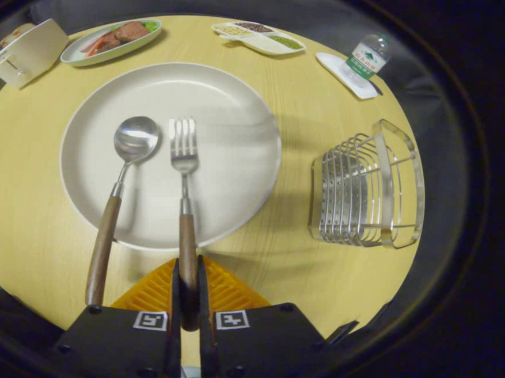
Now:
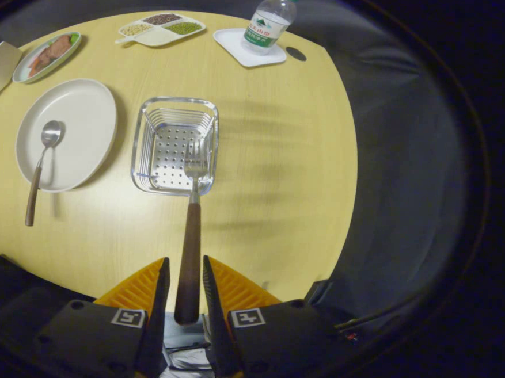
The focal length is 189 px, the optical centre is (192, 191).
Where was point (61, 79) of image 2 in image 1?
[141, 65]
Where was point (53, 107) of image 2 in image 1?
[136, 98]
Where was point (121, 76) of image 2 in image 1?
[241, 77]
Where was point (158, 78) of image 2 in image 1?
[289, 90]
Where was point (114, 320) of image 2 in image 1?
on the gripper
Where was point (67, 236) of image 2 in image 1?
hidden
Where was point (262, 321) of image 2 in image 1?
on the gripper
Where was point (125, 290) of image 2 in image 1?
on the gripper
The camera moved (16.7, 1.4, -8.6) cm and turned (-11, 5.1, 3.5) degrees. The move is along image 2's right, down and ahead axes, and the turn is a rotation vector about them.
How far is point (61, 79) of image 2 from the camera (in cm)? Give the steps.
Match in image 1: (141, 65)
Lens distortion: too large to triangulate
Estimated depth ≈ 25.6 cm
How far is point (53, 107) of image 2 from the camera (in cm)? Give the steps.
Match in image 1: (136, 98)
Lens distortion: too large to triangulate
Estimated depth ≈ 24.6 cm
